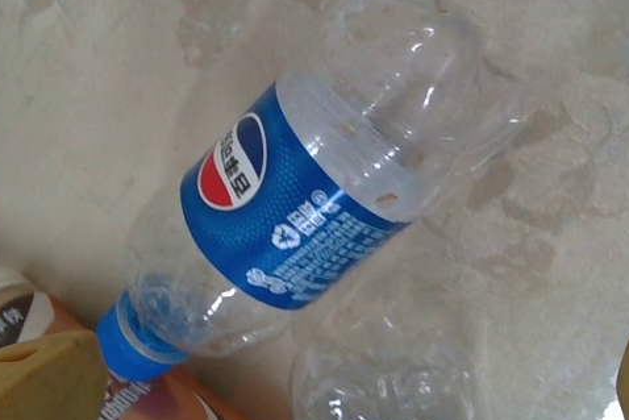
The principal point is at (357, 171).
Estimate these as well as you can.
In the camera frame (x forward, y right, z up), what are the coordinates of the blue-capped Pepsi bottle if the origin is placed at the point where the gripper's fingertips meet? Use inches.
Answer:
(1.2, 0.0, 1.6)
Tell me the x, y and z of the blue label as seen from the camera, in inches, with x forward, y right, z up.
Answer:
(5.1, -0.9, -0.4)
